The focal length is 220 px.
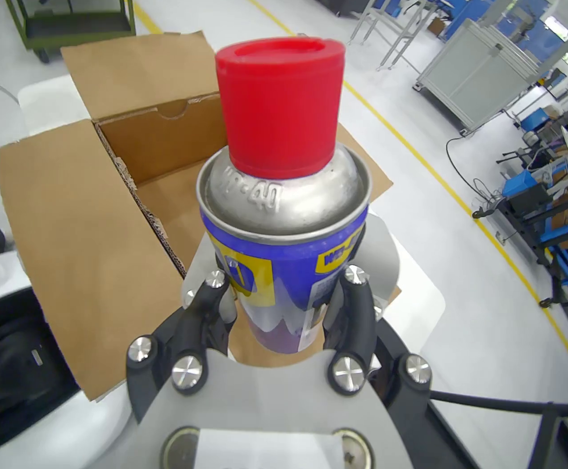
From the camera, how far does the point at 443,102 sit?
2.554 metres

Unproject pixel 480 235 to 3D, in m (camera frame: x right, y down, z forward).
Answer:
(1.710, 0.015, 1.796)

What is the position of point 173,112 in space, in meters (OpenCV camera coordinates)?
(-0.180, -0.196, 0.321)

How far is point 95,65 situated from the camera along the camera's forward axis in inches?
10.21

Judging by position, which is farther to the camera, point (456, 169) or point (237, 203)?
point (456, 169)

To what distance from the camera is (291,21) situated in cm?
229.6

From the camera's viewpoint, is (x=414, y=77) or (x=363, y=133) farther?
(x=414, y=77)

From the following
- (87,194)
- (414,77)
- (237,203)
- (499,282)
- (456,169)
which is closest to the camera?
(237,203)

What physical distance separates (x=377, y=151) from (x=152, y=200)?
6.168 feet

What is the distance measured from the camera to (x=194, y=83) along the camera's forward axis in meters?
0.324

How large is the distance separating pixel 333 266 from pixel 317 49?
2.69 inches

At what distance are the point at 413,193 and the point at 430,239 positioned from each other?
1.332ft

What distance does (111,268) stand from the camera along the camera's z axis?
20.2cm

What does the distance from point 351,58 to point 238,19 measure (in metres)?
1.350

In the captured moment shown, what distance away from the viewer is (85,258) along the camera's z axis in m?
0.197

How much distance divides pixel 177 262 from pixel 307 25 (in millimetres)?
3425

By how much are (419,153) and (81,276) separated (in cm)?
252.4

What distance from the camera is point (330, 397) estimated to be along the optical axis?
55 mm

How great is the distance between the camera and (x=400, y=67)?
2.807 meters

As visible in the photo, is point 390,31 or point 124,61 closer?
point 124,61

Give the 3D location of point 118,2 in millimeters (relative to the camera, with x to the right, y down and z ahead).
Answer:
(-1197, -1672, 1241)

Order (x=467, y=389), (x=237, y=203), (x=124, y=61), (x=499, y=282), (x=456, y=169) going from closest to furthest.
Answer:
(x=237, y=203), (x=124, y=61), (x=467, y=389), (x=499, y=282), (x=456, y=169)

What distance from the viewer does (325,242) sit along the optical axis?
0.068 metres
